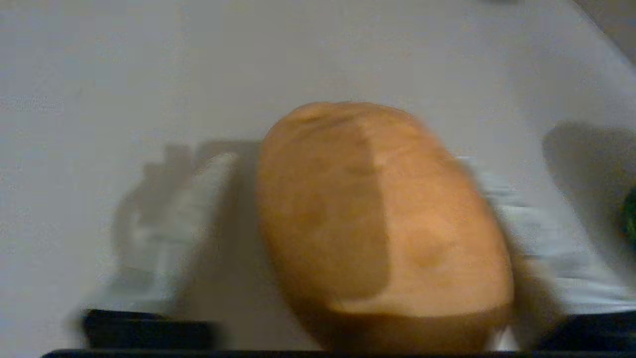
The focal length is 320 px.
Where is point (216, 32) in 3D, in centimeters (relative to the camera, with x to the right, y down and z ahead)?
(-6.1, -9.0, 19.1)

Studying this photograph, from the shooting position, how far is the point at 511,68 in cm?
19.3

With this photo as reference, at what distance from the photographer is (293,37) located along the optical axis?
0.633ft

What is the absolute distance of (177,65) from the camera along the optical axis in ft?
0.57

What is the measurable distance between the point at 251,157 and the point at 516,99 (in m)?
0.15

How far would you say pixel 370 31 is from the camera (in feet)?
0.67

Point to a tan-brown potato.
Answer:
[378,214]

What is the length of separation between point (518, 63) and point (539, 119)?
0.04m

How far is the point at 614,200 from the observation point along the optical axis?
150 mm

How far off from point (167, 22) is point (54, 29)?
0.201ft

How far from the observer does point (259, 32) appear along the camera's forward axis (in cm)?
19.3

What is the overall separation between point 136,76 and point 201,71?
0.03m

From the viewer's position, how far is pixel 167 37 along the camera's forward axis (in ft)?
0.61

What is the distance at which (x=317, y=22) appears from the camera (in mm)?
202

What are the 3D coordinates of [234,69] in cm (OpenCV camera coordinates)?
(-4.6, -6.2, 17.6)
